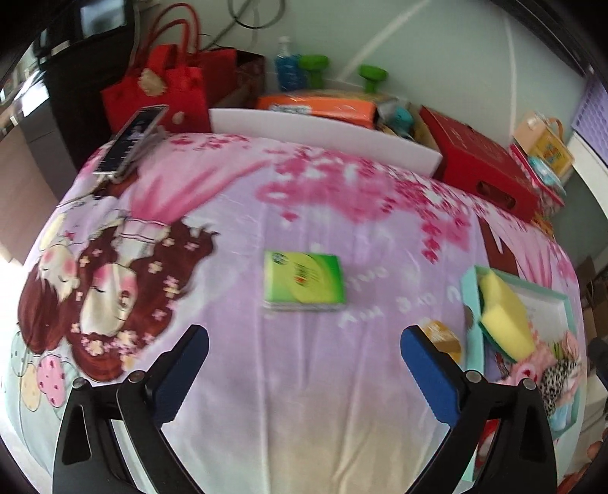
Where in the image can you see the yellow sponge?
(505, 315)

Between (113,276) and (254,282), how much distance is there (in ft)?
0.516

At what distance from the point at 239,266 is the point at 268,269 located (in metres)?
0.038

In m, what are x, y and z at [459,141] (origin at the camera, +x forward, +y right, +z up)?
(0.368, 0.334, 0.258)

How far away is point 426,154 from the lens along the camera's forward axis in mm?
326

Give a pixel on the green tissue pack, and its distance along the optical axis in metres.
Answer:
[305, 282], 0.188 metres

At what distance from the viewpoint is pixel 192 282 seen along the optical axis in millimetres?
197

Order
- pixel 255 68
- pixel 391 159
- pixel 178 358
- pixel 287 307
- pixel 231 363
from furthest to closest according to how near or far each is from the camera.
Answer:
pixel 255 68, pixel 391 159, pixel 287 307, pixel 231 363, pixel 178 358

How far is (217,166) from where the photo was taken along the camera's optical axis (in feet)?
0.934

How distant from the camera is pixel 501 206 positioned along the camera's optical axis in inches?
15.41

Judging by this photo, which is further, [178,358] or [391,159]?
[391,159]

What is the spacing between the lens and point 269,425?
14.4 centimetres

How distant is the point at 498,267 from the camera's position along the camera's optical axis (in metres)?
0.251

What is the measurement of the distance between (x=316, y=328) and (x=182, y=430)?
0.145m

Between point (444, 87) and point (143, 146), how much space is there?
0.731 m

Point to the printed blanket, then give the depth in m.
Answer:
(228, 213), 0.244 m

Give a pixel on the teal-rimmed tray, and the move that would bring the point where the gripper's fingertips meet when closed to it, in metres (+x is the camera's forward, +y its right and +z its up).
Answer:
(470, 304), offset (0.069, 0.179, -0.011)

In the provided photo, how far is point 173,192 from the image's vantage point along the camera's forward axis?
0.254 metres

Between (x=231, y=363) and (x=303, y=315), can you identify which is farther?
(x=303, y=315)

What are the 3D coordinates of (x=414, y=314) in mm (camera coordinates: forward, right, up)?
(206, 108, -51)

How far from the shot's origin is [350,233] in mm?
248
